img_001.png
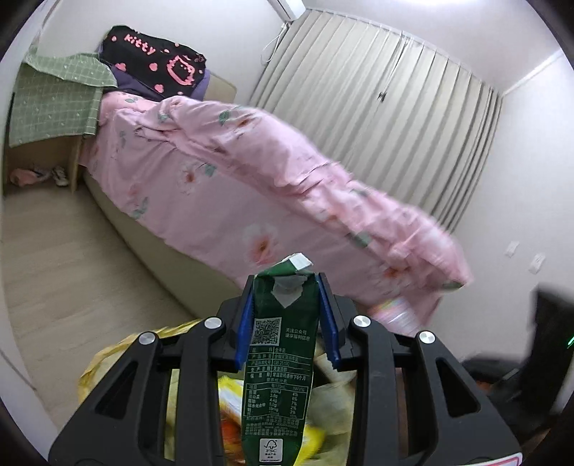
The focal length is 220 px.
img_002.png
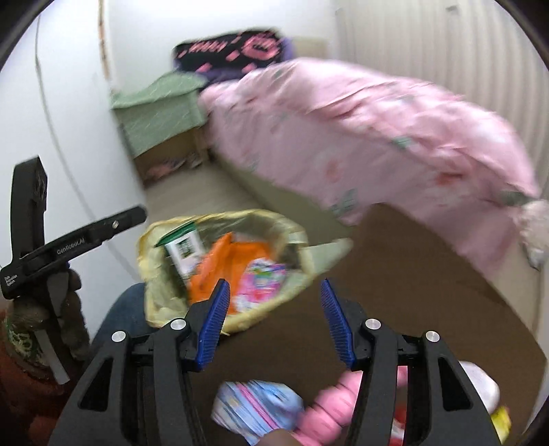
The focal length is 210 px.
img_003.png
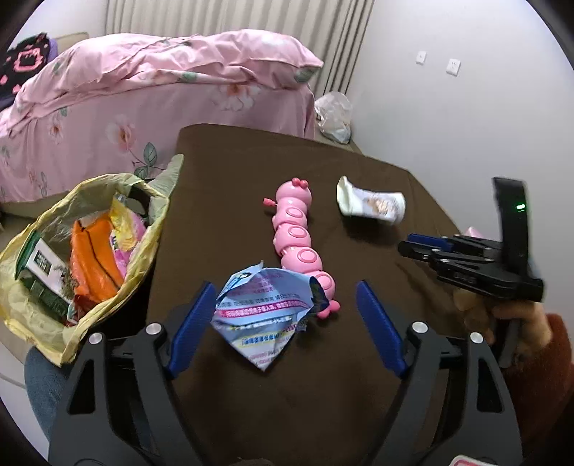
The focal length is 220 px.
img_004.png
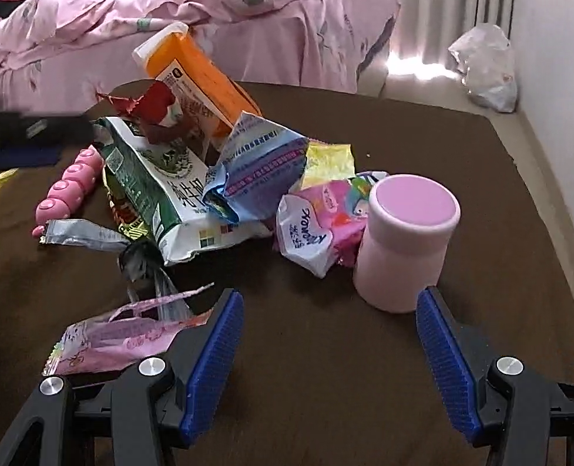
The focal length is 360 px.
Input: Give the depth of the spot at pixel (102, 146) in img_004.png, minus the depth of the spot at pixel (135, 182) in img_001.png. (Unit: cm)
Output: -45.2 cm
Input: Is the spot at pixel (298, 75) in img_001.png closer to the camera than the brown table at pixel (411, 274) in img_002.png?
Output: no
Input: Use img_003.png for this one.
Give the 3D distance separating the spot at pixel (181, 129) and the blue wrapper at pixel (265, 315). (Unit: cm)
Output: 35.5 cm
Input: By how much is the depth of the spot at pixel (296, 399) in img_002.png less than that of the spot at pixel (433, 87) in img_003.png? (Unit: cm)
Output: 64.5 cm
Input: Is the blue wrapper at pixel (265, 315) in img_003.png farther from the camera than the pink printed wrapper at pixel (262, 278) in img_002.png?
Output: no
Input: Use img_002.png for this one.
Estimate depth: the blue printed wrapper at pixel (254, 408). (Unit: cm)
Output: 12.9 cm
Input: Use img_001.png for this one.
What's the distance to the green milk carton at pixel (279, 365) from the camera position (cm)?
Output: 8.8 cm
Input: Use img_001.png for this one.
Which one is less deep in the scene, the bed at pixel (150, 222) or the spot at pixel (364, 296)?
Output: the spot at pixel (364, 296)
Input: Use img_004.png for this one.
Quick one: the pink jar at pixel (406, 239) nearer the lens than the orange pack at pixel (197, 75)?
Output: yes
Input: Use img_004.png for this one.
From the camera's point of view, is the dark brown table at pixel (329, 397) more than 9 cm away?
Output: yes
